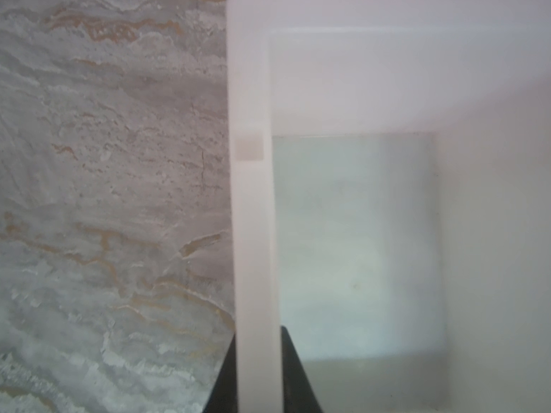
For this image, is pixel (219, 249) less than 8 centimeters away from the camera?
(A) No
(B) Yes
(A) No
What distance is there between pixel (145, 243) and pixel (40, 330)?
(A) 3.8 centimeters
(B) 7.1 centimeters
(B) 7.1 centimeters
what is distance of pixel (43, 209) to the camera
(A) 6.6 centimeters
(B) 3.5 centimeters
(C) 23.4 centimeters
(D) 12.5 centimeters
(D) 12.5 centimeters
I want to know how far pixel (38, 172) is from pixel (388, 236).
(A) 33.6 centimeters
(B) 19.7 centimeters
(B) 19.7 centimeters
How far is pixel (38, 172) from where the picture was taken?
(A) 42.1 centimeters
(B) 6.8 centimeters
(C) 22.9 centimeters
(D) 12.5 centimeters
(D) 12.5 centimeters
please estimate depth for pixel (137, 81)
(A) 13.0 centimeters
(B) 7.3 centimeters
(A) 13.0 centimeters
Report the depth value at pixel (145, 243).
(A) 12.9 centimeters
(B) 19.2 centimeters
(A) 12.9 centimeters
What's the straight distance from pixel (43, 209) over to pixel (219, 249)?
(A) 20.3 centimeters
(B) 41.6 centimeters
(C) 9.9 centimeters
(D) 4.8 centimeters
(C) 9.9 centimeters
